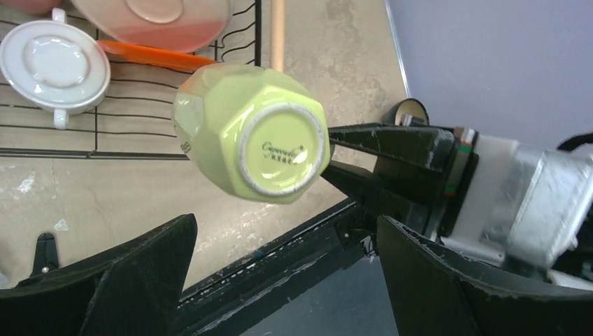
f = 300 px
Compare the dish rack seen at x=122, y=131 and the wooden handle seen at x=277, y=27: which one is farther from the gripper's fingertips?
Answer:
The dish rack.
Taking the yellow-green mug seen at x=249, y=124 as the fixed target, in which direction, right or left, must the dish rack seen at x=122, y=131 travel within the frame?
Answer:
Right.
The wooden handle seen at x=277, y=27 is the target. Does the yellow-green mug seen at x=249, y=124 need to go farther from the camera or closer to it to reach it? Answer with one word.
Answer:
Farther.
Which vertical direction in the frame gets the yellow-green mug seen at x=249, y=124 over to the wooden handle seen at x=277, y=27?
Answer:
Up.
